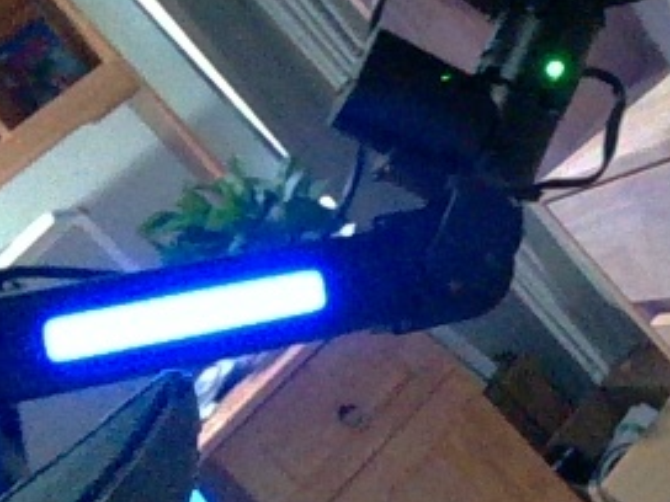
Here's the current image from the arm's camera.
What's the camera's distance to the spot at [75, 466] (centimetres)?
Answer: 8.9 centimetres
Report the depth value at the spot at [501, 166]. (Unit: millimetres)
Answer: 485 millimetres
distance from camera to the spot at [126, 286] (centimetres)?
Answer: 47.1 centimetres
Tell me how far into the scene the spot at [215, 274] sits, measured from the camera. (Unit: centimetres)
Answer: 47.2 centimetres
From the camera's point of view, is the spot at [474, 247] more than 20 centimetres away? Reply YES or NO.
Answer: YES
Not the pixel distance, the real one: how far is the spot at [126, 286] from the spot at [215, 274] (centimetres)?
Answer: 3.9 centimetres
